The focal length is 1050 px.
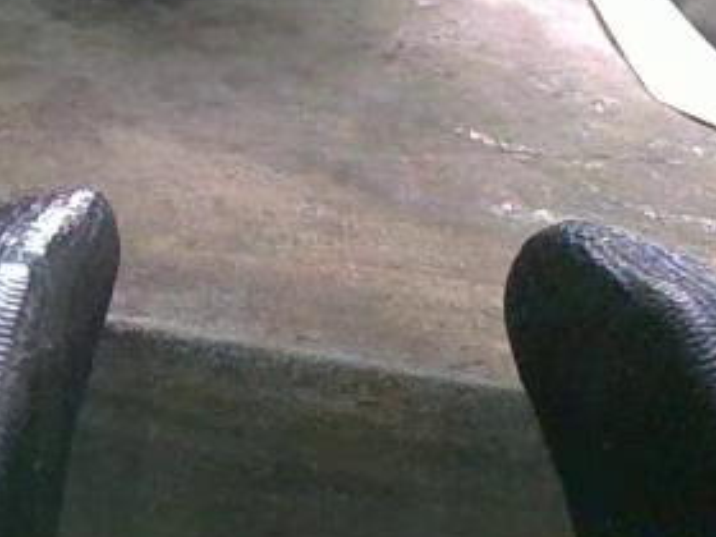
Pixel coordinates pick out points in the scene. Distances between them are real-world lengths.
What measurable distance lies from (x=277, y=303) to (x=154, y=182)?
0.114 ft

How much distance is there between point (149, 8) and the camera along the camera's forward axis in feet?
0.753

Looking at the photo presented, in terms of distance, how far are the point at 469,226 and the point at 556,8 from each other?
130mm

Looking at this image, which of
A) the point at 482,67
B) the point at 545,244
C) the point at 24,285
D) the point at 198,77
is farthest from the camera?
the point at 482,67

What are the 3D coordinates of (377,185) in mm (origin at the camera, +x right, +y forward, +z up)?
(3, 178, 14)

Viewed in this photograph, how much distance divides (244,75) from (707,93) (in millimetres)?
108

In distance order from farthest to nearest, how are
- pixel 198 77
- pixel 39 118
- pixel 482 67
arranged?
pixel 482 67 > pixel 198 77 > pixel 39 118

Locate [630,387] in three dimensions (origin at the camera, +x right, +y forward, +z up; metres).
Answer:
(0.021, 0.084, -0.009)

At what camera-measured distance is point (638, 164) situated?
0.667ft

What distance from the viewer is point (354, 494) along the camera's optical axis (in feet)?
0.485

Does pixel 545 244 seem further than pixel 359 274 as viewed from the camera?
No

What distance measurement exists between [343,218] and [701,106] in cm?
10.7

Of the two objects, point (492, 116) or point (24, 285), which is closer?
point (24, 285)

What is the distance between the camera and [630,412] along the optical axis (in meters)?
0.083

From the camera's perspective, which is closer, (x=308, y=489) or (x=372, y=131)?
(x=308, y=489)

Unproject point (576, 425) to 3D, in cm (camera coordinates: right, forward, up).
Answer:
(1.8, 9.4, -1.3)

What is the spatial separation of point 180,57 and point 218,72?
0.011m

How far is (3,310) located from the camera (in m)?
0.074

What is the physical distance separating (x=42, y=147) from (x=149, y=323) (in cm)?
4.9

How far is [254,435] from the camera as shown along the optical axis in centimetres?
14.2

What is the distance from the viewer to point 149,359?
0.136 m

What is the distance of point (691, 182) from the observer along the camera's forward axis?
201mm

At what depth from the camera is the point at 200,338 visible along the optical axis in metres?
0.136
